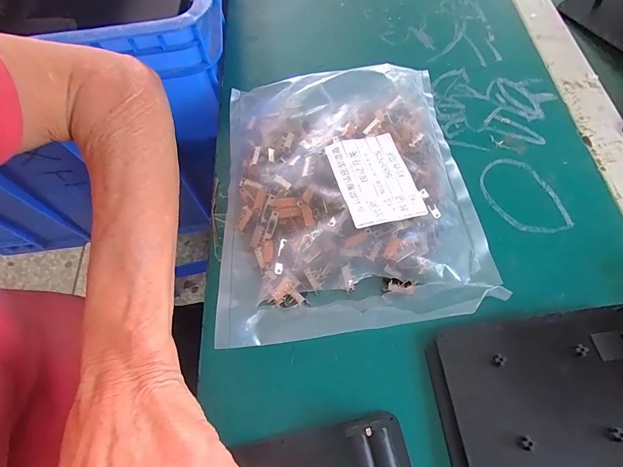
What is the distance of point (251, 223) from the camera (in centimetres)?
24.2

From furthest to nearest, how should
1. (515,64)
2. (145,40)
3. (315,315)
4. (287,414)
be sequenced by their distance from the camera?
1. (515,64)
2. (145,40)
3. (315,315)
4. (287,414)

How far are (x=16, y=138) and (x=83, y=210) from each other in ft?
1.097

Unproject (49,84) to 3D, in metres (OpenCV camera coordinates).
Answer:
(-0.158, -0.090, 0.210)

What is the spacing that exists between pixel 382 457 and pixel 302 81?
0.253 meters

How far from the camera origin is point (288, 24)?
35.4cm

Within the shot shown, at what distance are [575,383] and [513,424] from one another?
1.58 inches

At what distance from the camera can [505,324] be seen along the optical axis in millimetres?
208

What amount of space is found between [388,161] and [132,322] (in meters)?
0.182

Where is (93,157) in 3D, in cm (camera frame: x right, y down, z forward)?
(-13.8, -4.8, 22.1)

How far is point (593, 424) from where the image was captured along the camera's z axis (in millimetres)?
179

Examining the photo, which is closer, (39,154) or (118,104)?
(118,104)

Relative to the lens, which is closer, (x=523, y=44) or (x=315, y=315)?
(x=315, y=315)

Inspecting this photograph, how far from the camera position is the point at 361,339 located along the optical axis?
218mm

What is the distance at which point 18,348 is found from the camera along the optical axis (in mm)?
241

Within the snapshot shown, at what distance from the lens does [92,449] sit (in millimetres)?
149

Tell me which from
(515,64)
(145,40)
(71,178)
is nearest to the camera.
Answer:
(145,40)

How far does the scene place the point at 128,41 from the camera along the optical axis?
10.95 inches

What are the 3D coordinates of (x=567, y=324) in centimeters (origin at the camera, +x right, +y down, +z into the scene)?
(14.8, 5.3, 20.1)

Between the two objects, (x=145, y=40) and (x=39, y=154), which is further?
(x=39, y=154)

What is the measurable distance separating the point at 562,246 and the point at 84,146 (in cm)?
32.5

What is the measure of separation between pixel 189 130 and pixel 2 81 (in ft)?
0.661

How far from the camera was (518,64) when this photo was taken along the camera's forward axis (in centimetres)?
31.9
